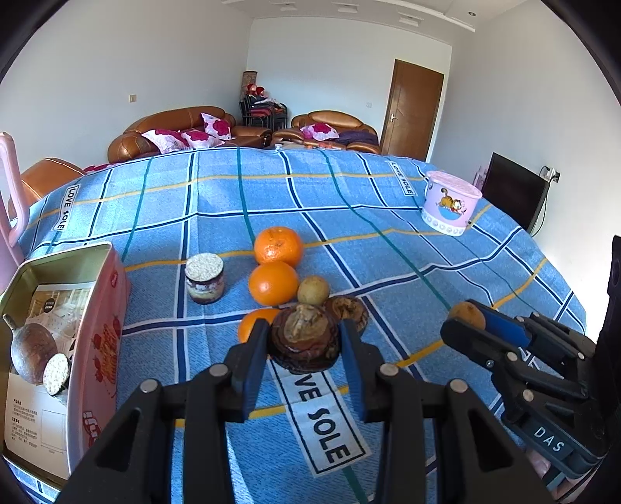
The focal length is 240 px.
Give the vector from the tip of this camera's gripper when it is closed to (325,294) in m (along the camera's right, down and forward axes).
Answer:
(0.017, -0.012, 0.052)

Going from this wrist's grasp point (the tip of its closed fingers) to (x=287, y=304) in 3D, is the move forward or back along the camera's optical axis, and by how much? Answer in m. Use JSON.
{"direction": "forward", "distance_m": 0.062}

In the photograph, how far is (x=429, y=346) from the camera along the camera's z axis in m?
0.165

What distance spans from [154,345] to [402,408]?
161mm

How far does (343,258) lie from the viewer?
24.6 centimetres

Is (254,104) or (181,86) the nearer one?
(181,86)

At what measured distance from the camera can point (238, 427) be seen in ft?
0.355

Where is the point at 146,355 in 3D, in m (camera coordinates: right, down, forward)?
(-0.111, 0.064, 0.133)

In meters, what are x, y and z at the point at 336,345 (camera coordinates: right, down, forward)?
(0.016, 0.039, 0.109)

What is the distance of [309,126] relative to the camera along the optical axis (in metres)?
3.010

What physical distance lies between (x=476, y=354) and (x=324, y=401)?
95 millimetres

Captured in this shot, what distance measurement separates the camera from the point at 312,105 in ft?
11.130

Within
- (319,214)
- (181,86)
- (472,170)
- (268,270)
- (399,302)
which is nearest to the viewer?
(268,270)

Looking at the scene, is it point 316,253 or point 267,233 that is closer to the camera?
point 267,233

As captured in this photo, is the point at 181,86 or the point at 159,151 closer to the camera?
the point at 159,151

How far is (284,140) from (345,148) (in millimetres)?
839

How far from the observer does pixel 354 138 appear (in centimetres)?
302.1

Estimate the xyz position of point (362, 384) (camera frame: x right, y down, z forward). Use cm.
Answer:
(2.0, 4.1, 7.2)

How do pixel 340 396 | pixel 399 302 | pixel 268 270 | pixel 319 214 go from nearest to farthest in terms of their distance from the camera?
1. pixel 340 396
2. pixel 268 270
3. pixel 399 302
4. pixel 319 214

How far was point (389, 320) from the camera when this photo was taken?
18.6 centimetres

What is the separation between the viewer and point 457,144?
2.635 meters

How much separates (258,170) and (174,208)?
0.143 meters

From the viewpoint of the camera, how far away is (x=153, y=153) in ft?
5.334

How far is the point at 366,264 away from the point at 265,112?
384.0cm

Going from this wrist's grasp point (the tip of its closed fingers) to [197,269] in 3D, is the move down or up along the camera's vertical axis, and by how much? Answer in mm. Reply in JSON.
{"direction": "up", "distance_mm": 31}

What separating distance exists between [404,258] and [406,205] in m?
0.186

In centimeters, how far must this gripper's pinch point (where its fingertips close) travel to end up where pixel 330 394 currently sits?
5.1
